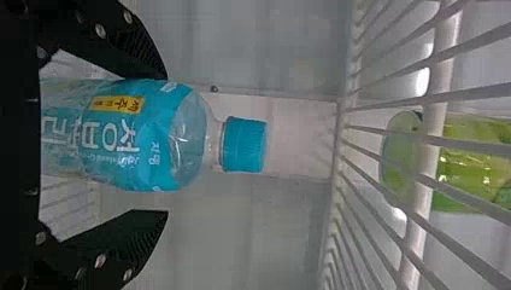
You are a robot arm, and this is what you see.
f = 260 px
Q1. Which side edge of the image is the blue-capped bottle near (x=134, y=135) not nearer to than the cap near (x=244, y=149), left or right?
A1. Right.

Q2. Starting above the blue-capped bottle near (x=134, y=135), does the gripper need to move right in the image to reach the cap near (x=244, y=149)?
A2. Yes.

